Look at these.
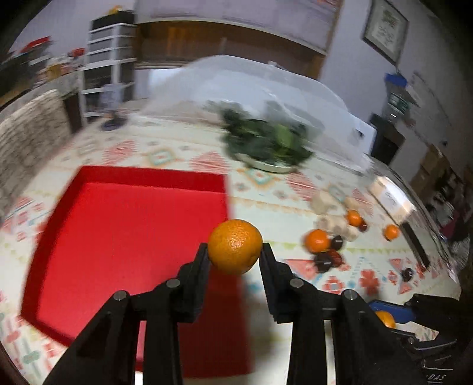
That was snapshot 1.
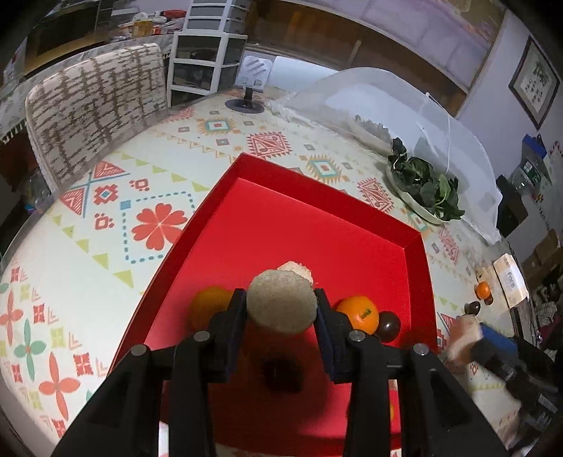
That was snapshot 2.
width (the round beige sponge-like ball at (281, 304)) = 3.3 cm
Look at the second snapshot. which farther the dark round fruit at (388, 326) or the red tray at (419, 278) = The red tray
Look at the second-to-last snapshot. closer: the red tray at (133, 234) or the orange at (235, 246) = The orange
